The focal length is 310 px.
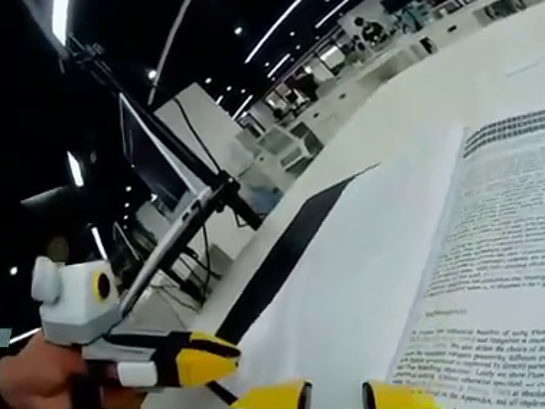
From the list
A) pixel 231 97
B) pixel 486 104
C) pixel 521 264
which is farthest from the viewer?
pixel 231 97

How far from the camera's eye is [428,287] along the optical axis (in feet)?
0.462

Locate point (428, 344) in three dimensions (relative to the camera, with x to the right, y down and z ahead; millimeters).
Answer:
(69, 62, 113)

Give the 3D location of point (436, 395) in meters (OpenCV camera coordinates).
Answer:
(0.062, 0.074, 0.089)

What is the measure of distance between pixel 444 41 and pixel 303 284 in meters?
2.230

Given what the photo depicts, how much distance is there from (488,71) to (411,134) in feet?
0.573

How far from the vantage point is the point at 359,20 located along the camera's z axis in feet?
15.550

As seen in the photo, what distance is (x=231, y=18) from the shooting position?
4.113m

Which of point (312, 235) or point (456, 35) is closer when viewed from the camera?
point (312, 235)

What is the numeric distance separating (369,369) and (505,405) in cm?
7.5

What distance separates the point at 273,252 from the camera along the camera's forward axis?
427mm

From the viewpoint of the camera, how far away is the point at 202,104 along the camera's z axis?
15.586 feet

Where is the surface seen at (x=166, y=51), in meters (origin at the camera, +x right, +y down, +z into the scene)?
(-1.410, -1.969, 3.375)

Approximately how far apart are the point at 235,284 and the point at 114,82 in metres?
0.543

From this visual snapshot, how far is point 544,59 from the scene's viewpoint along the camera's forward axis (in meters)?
0.234

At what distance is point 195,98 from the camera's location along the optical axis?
15.603 feet

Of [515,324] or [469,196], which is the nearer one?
[515,324]

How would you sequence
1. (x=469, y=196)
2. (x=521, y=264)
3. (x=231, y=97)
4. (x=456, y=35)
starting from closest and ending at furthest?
1. (x=521, y=264)
2. (x=469, y=196)
3. (x=456, y=35)
4. (x=231, y=97)

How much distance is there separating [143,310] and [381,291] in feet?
5.460

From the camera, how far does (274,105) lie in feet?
17.488

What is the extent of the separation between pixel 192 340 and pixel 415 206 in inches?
8.70

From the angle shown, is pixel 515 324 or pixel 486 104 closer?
pixel 515 324

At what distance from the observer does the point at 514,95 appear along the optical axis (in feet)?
0.766
